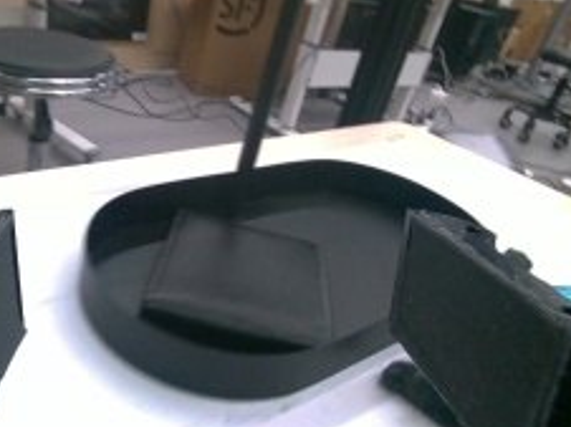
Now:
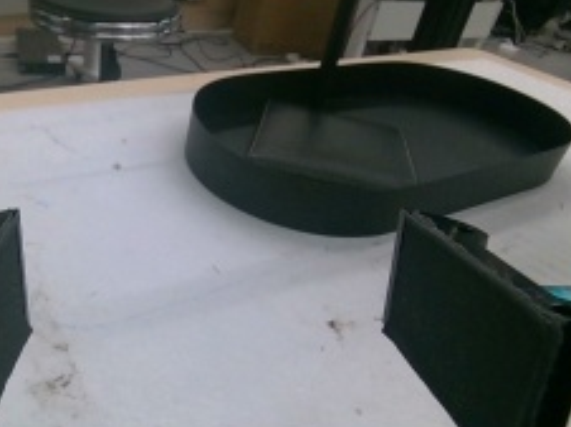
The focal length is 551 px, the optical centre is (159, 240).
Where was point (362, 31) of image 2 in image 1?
[302, 78]
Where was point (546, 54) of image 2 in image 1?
[473, 100]
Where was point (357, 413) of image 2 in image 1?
out of view
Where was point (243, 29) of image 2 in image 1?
[188, 70]
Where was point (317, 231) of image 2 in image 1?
[217, 394]
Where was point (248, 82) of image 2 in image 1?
[156, 194]
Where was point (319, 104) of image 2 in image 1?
[235, 211]
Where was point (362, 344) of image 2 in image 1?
out of view
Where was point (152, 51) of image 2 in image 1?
[97, 91]
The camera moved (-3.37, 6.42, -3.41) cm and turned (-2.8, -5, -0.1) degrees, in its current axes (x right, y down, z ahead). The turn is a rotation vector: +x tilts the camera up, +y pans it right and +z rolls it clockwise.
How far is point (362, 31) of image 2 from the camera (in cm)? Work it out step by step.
Match in image 1: (302, 78)
Lens distortion: small
Corrected for the turn = (302, 78) rotated by (2.8, 5, 0.1) degrees = (358, 44)
Shift in y = 44 - 31 = 13 px
Pixels from centre = 44 - 240 = -196 px
Depth = (focal length * move down - pixels from centre * move ahead) / shift = (551 * 6.42 - (-196) * (-3.41)) / 13 = (3537.42 - 668.36) / 13 = 2869.06 / 13 = 220.7 cm
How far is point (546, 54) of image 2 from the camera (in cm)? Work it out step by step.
Match in image 1: (473, 100)
Lens distortion: small
Corrected for the turn = (473, 100) rotated by (2.8, 5, 0.1) degrees = (546, 63)
Shift in y = 63 - 54 = 9 px, too small to triangulate
Estimated depth ≈ 338.6 cm
